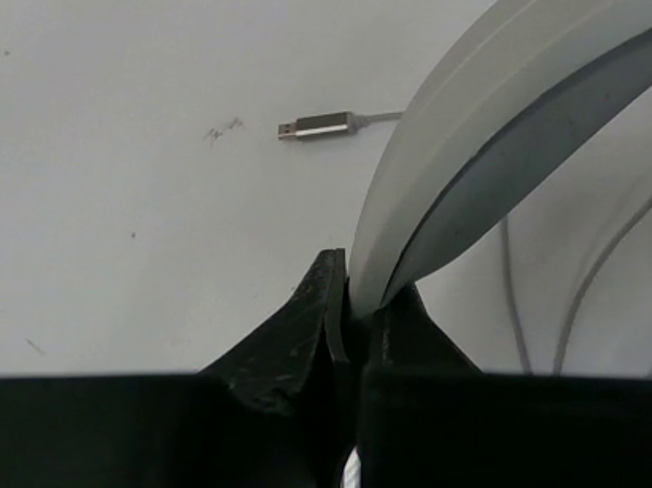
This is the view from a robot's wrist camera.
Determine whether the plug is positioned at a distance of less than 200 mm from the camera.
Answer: No.
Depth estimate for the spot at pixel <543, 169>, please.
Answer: About 105 mm.
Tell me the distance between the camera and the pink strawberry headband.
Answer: I'd need a view that shows the pink strawberry headband, and this one doesn't.
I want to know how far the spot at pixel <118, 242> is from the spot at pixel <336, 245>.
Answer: About 137 mm.
